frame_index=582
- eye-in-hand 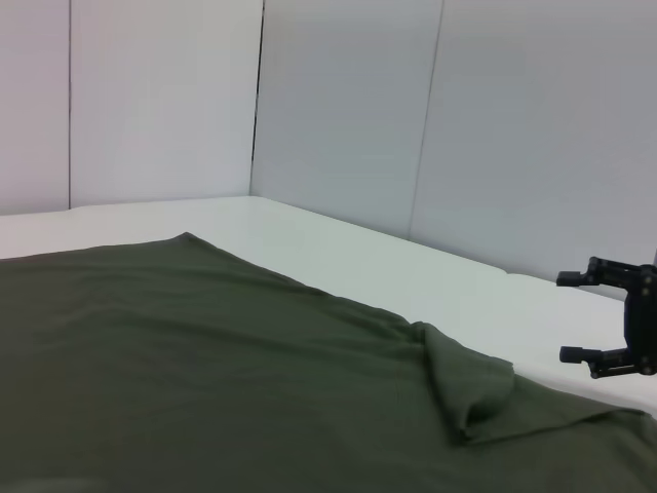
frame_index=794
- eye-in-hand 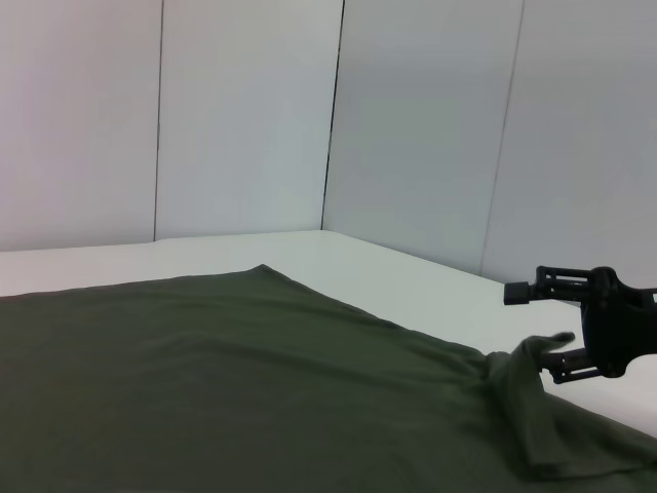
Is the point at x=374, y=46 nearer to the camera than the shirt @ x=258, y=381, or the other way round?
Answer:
the shirt @ x=258, y=381
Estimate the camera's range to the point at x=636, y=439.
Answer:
about 517 millimeters
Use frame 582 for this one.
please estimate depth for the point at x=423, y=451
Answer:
about 436 millimeters
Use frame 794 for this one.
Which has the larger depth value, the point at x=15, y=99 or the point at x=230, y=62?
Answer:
the point at x=230, y=62
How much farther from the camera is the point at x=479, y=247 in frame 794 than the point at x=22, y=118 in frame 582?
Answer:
154 millimeters
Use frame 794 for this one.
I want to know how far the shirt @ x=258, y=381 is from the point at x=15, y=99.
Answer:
about 563 millimeters
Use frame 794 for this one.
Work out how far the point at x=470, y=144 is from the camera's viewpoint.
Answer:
about 1046 millimeters
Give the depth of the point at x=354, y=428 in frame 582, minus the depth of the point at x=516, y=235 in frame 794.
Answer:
-551 millimeters
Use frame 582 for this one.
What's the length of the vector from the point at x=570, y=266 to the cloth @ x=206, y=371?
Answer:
about 597 millimeters
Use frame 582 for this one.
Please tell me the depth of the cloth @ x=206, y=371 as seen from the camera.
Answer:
about 518 millimeters
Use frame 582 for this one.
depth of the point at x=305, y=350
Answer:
about 579 millimeters
